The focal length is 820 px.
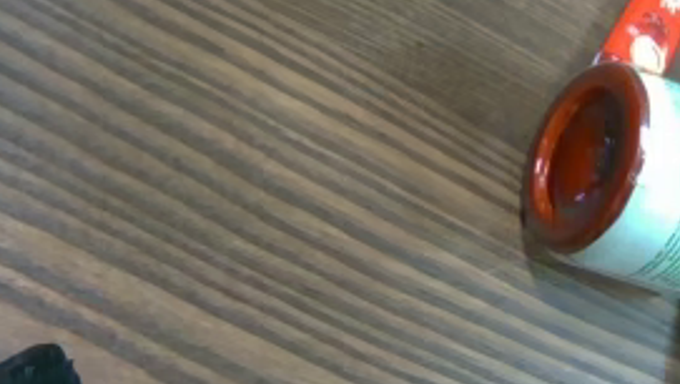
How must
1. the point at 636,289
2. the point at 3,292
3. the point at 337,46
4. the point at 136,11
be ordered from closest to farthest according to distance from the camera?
the point at 3,292, the point at 136,11, the point at 337,46, the point at 636,289

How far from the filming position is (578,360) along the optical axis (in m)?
0.271

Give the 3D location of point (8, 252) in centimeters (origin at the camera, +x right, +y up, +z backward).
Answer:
(-7.8, -1.3, -22.0)

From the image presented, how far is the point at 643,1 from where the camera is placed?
30.7 centimetres

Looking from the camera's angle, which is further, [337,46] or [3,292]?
[337,46]

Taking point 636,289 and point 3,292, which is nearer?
point 3,292

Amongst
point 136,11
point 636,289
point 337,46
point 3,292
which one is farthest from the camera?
point 636,289

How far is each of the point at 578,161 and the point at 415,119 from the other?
0.055 m

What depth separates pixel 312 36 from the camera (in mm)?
261

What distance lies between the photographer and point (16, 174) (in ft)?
0.734

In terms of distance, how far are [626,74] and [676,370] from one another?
117mm

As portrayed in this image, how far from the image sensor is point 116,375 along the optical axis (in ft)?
0.729

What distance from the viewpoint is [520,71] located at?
0.288 metres

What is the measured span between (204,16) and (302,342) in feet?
0.324

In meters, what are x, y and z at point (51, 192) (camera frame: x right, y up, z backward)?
(-0.071, 0.001, -0.226)

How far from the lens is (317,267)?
0.807ft

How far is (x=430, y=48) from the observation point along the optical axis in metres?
0.276

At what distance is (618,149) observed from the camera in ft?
0.760

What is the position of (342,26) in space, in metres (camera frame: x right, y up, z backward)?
(0.001, 0.054, -0.266)

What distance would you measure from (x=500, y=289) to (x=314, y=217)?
6.6cm

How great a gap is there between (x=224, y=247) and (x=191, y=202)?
15mm

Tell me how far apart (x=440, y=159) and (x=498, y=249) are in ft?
0.116

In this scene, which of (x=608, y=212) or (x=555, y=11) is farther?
(x=555, y=11)
